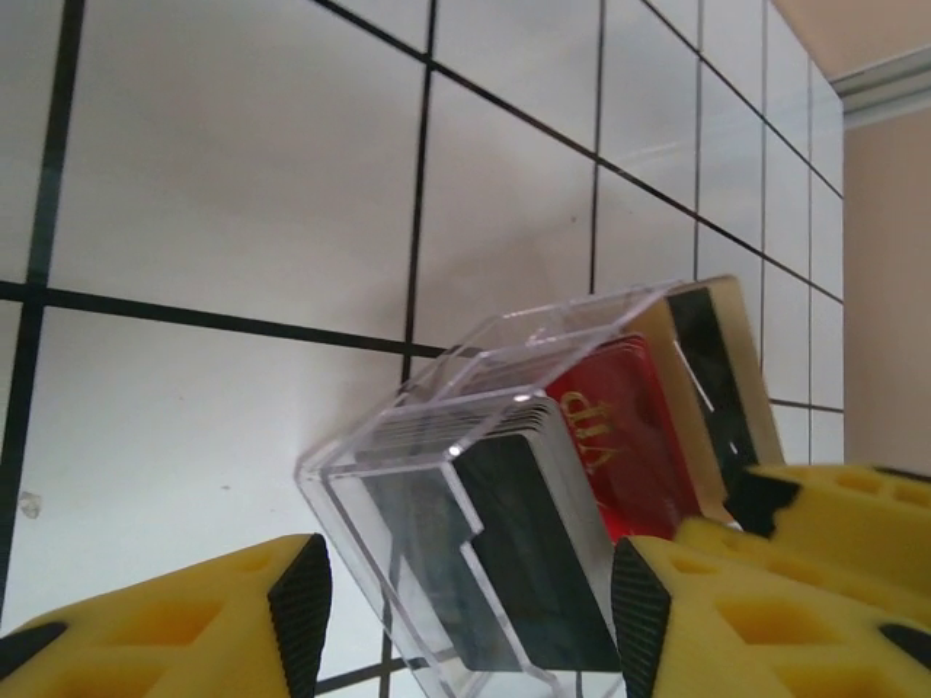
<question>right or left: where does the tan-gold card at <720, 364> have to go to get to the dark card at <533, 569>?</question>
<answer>left</answer>
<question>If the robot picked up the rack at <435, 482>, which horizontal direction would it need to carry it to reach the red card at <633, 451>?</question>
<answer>right</answer>
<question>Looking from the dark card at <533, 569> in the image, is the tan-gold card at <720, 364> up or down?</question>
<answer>up</answer>
